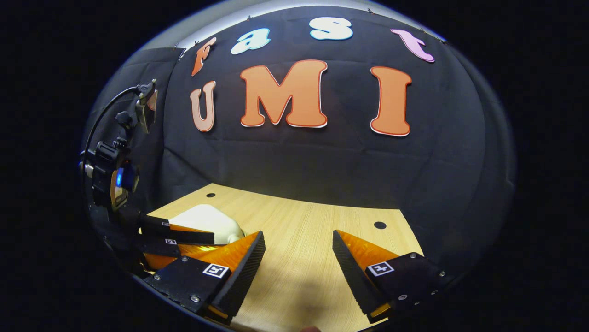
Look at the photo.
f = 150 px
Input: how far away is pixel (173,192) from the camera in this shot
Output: Pixel (173,192) sits about 77 cm away.
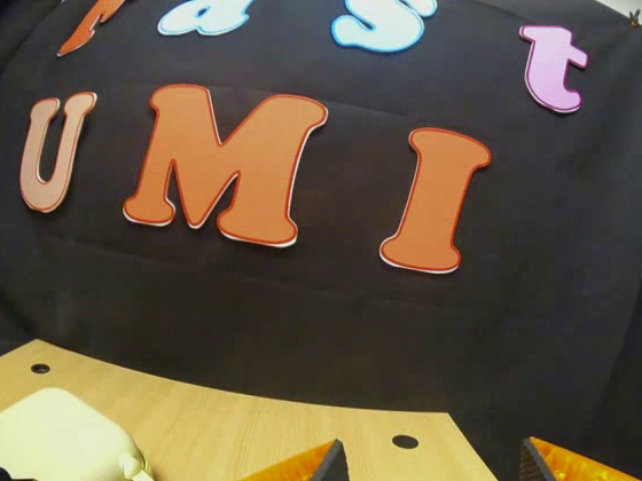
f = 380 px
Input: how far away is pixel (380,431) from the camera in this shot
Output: Pixel (380,431) sits about 64 cm away.
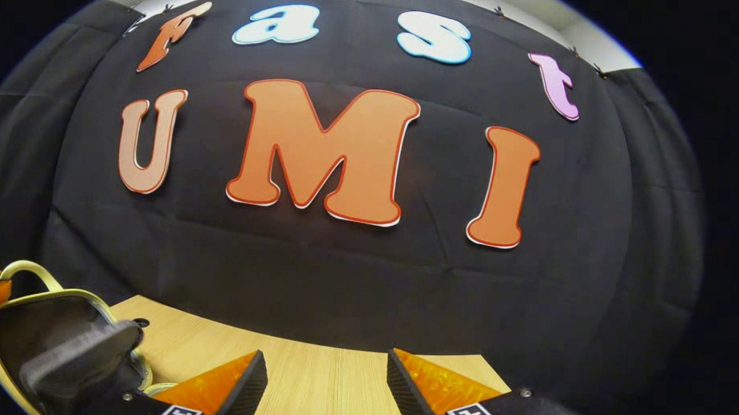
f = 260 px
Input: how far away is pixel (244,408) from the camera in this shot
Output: Pixel (244,408) sits about 7 cm away.
